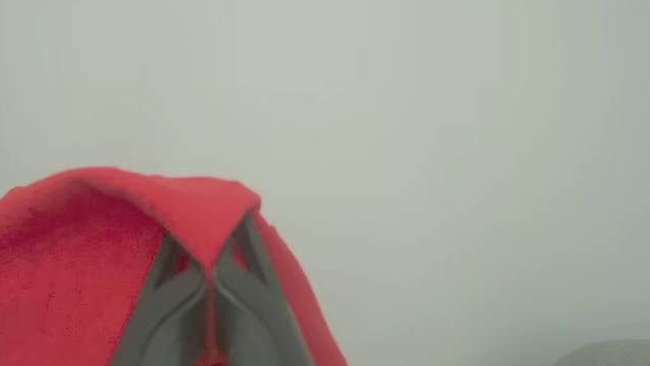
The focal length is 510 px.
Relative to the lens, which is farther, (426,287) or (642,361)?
(426,287)

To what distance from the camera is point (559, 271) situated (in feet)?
2.102

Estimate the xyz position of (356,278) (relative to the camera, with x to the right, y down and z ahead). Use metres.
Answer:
(0.034, 0.122, 0.693)

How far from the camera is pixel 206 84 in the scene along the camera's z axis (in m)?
0.616

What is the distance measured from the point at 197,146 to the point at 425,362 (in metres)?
0.401

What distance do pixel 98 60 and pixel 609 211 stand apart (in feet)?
1.994

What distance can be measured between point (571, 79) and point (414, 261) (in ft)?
0.859

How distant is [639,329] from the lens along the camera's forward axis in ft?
2.141

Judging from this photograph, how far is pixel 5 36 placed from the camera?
628 mm

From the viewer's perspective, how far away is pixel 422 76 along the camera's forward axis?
1.879ft

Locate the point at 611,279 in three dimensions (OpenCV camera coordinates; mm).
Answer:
(294, 100, 634)

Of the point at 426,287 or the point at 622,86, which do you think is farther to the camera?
the point at 426,287

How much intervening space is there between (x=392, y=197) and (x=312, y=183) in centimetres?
9.4

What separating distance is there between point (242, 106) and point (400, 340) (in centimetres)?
36.2

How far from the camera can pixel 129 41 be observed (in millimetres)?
607

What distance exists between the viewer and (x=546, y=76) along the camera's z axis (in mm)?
555

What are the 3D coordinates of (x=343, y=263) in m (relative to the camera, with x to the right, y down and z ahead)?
(0.017, 0.103, 0.688)

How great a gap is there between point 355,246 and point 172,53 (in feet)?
1.089

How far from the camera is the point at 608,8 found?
20.53 inches

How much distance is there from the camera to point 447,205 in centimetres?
63.0

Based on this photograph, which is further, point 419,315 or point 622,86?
point 419,315
